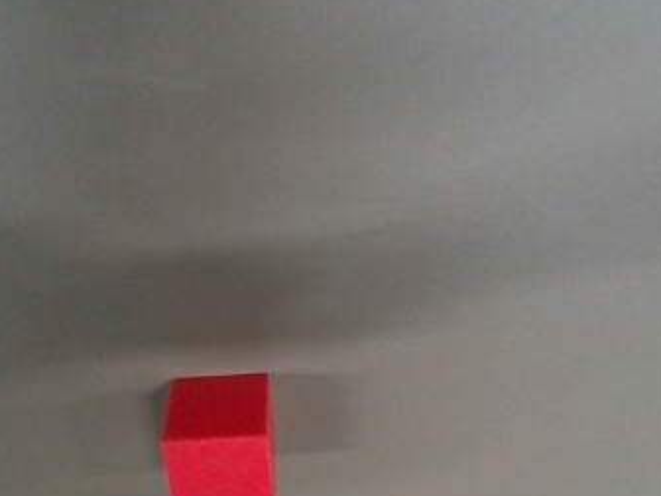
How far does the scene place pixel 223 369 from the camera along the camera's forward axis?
0.888ft

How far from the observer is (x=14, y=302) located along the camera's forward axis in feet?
0.83

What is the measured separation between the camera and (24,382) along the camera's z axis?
0.27 m

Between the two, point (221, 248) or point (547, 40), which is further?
point (221, 248)

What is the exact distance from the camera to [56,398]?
10.67 inches

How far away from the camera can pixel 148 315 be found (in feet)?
0.85

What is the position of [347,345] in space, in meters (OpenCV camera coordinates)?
(0.005, 0.035, 0.269)

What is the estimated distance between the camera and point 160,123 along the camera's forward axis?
228 mm

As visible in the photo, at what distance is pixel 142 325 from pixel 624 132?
6.61 inches

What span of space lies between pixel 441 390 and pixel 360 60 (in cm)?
12.5

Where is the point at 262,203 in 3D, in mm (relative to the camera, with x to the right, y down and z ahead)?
(-22, -14, 243)

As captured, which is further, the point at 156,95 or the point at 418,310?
the point at 418,310

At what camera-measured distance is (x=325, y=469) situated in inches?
11.62

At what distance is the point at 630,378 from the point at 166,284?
0.17 m

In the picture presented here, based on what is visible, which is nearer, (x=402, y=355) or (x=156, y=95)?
(x=156, y=95)

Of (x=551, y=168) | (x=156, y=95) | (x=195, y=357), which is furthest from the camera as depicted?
(x=195, y=357)

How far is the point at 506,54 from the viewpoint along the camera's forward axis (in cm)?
22.8

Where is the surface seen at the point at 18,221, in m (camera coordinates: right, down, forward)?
(-0.101, -0.009, 0.239)

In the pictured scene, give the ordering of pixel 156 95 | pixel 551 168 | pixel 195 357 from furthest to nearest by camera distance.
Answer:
pixel 195 357
pixel 551 168
pixel 156 95

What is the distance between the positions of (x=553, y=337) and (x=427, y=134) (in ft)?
0.30

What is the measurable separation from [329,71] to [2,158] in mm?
104

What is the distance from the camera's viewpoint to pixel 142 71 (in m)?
0.22

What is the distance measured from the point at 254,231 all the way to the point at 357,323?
0.05m
